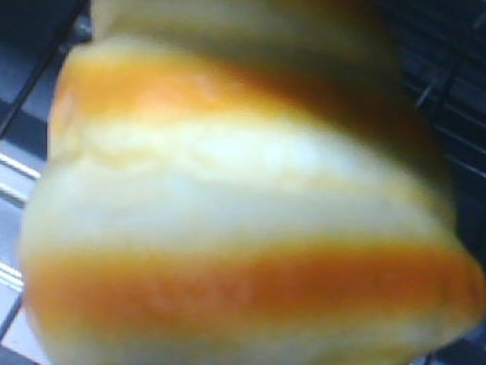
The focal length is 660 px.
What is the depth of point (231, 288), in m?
0.08
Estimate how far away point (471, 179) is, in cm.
23.4
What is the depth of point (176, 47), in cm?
8.7
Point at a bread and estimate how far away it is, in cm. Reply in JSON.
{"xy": [243, 257], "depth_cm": 7.9}
